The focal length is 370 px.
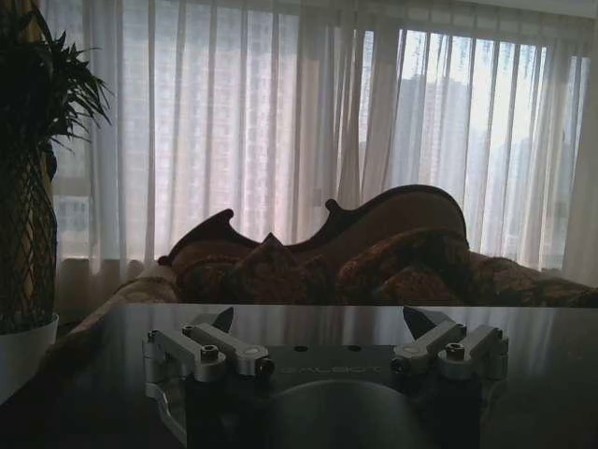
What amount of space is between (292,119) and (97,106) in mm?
1192

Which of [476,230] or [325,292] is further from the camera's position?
[476,230]

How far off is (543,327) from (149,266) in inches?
91.54

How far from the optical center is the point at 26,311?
1.738 meters

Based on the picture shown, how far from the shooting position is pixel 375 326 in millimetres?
662

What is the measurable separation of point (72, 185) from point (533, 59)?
3438 mm

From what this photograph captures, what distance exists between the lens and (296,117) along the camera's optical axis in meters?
2.539

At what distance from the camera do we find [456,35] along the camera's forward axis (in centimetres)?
266.3

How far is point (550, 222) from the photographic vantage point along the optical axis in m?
2.960

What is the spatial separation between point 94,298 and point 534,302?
100.49 inches

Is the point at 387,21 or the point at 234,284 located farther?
the point at 387,21

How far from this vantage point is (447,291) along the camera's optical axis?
168.2 cm

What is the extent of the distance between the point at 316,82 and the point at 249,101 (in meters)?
0.482

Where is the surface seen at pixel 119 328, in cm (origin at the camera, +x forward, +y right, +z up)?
(59.6, -29.5, -16.3)

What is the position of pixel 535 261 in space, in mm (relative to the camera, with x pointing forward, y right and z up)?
(2980, 1918, -270)

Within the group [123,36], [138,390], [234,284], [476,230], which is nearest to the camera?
[138,390]

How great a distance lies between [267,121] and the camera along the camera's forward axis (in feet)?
8.254

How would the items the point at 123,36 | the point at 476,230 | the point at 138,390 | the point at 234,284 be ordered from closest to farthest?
the point at 138,390, the point at 234,284, the point at 123,36, the point at 476,230

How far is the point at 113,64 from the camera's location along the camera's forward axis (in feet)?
7.691

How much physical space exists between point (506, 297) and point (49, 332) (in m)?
2.080

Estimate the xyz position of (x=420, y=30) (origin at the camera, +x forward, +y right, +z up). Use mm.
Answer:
(2625, 864, 1417)

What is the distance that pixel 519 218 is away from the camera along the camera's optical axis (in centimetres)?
291.2
